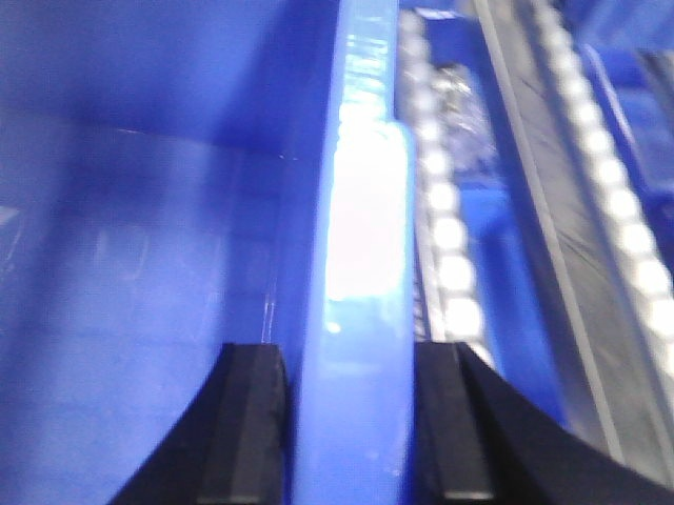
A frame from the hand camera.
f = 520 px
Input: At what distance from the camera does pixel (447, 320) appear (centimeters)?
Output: 35.6 centimeters
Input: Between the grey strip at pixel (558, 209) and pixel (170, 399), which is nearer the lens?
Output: pixel (170, 399)
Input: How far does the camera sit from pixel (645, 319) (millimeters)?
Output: 353 millimeters
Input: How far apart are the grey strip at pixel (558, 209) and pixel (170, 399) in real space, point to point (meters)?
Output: 0.303 meters
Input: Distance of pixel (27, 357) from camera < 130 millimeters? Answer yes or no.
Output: no
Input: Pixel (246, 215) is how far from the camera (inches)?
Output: 12.1 inches
